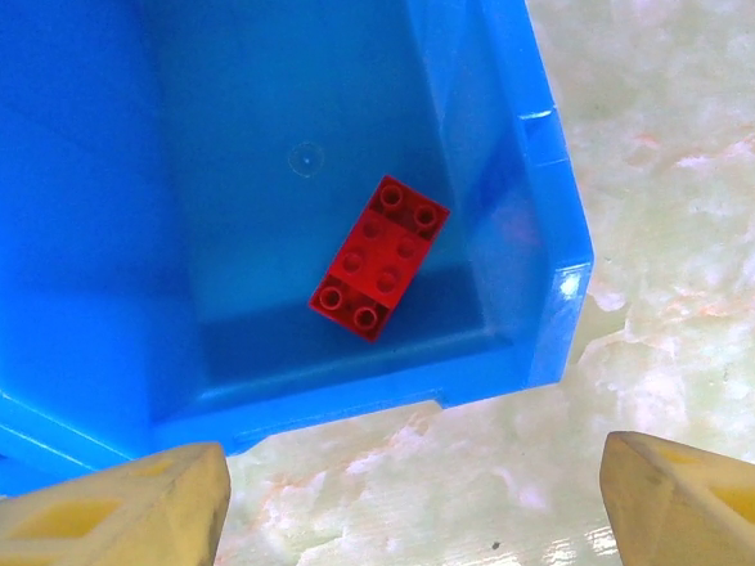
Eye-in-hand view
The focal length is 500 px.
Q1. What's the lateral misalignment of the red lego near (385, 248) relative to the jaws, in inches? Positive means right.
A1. -0.4

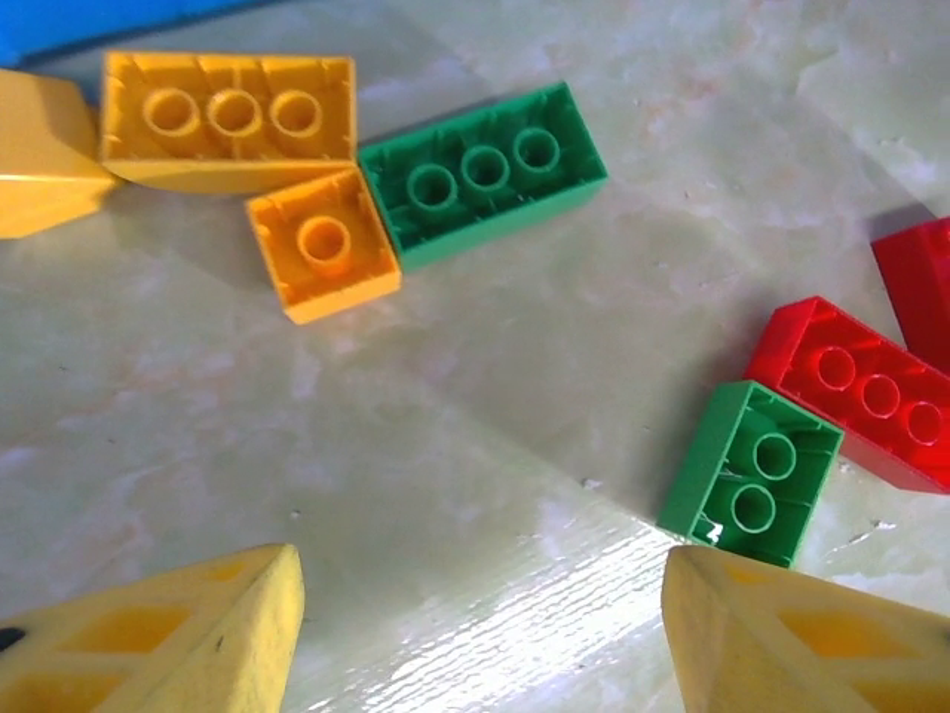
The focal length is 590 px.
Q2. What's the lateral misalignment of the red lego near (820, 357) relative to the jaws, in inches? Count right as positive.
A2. 3.9

